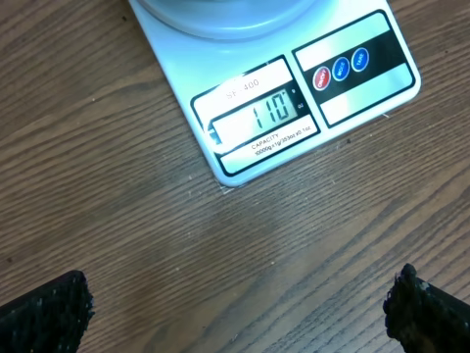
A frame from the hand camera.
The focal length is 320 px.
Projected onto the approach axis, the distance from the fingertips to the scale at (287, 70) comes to 0.144 m.
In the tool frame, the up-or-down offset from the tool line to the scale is 0.044 m up.
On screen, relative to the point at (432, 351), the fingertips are higher.
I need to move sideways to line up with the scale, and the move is 0.027 m right.
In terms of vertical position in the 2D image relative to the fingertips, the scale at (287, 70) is further up.
